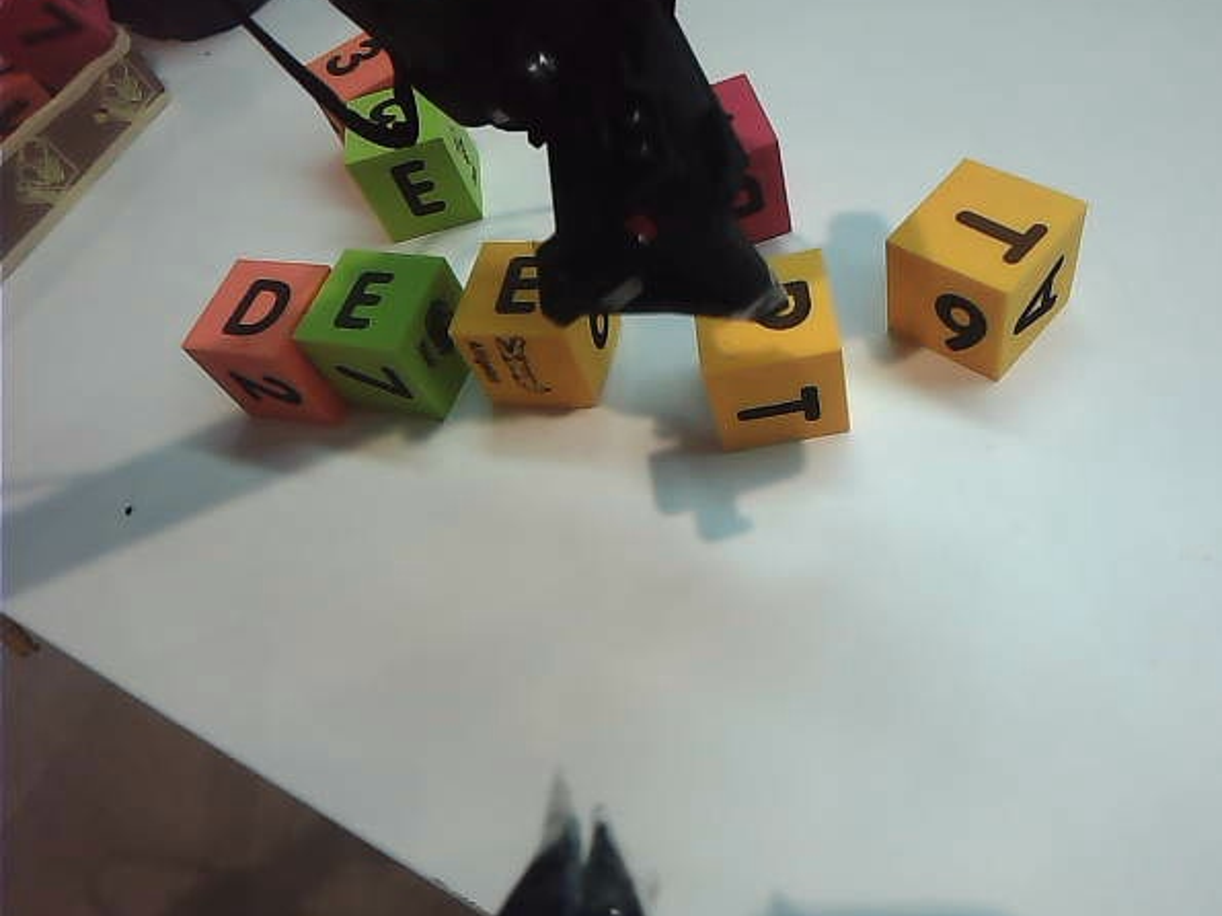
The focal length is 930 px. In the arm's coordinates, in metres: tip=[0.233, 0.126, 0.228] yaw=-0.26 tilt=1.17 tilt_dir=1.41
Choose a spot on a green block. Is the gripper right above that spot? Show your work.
Green block: pixel (372, 333)
Where the gripper would land: below the image
Error right in the image ≈ -0.150 m
Error up in the image ≈ 0.234 m
Image right, in the arm's axes = (cos(yaw), sin(yaw)) = (cos(-0.26), sin(-0.26)) = (0.966, -0.257)
Image up, in the arm's axes = (-sin(yaw), cos(yaw)) = (0.257, 0.966)
Move = error right × image right + error up × image up = -0.150 × (0.966, -0.257) + 0.234 × (0.257, 0.966) = (-0.085, 0.265) m
New position = tip + move = (0.233, 0.126) + (-0.085, 0.265) = (0.148, 0.391) m
Length of the move = √((-0.085)² + 0.265²) = 0.278 m
Lined up (within 0.02 m)? 0.278 ≥ 0.02, so no
